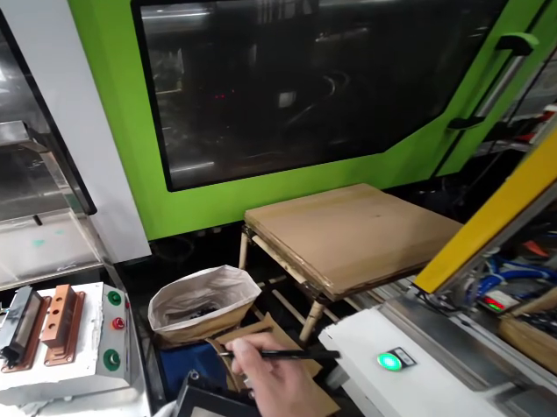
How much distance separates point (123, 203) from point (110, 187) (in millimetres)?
82

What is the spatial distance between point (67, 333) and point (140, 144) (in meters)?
0.654

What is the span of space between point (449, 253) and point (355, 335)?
23.7cm

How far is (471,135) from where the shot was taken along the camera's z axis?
1.461 metres

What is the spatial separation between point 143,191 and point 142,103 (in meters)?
0.324

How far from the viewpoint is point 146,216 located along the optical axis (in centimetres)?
81.4

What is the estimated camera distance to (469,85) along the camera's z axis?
3.840 ft

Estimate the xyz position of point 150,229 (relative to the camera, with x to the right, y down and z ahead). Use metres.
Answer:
(-0.422, 0.099, 0.865)

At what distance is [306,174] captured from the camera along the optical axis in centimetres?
111.3

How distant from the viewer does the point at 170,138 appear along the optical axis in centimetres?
125.0

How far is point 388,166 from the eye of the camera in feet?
4.209

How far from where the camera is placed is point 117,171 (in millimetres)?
609

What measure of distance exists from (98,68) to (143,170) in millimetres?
332

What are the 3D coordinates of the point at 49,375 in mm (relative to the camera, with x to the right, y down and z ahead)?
(-491, 502, 503)

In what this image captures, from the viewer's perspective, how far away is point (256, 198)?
104.0cm

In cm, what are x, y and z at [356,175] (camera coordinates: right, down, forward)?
(27.9, -17.5, 125.8)

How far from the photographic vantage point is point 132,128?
1.954ft

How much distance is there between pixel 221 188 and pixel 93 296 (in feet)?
1.928
